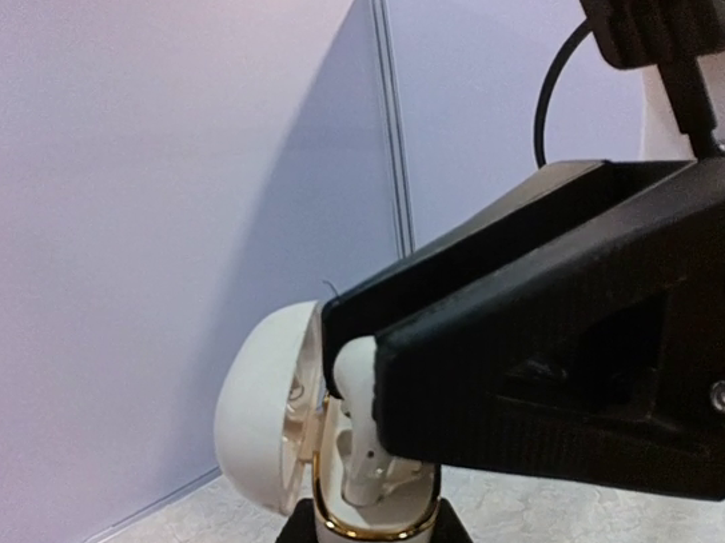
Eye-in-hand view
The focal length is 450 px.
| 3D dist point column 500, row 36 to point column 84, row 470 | 103.2 cm. |
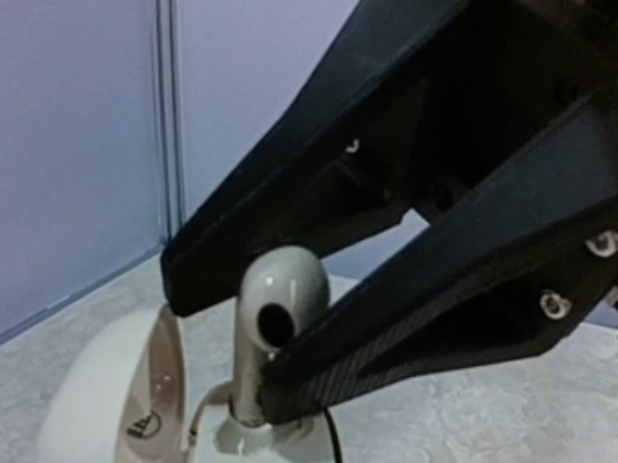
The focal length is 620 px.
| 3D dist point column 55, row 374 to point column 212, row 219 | 59.6 cm. |
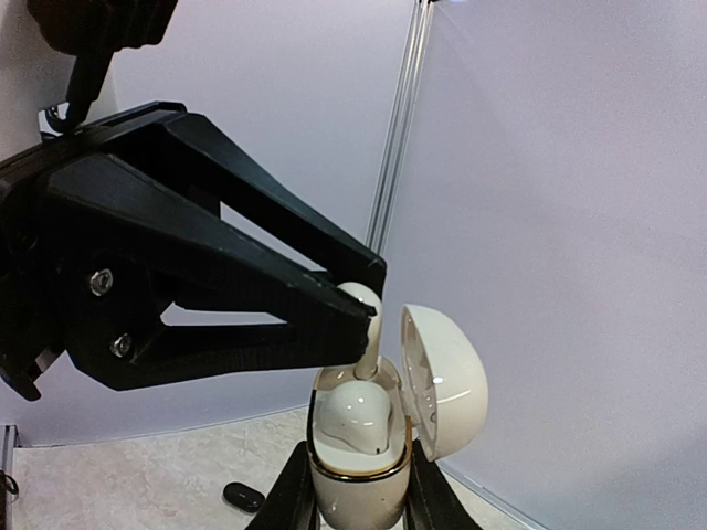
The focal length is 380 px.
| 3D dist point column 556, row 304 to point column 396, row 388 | 54.3 cm. |
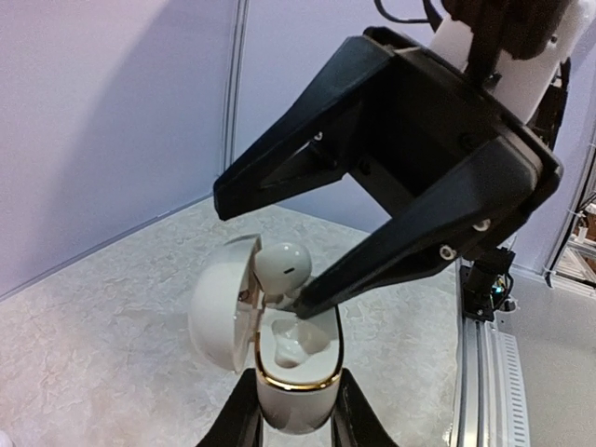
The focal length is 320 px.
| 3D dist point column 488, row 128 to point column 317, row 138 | 7.1 cm. |
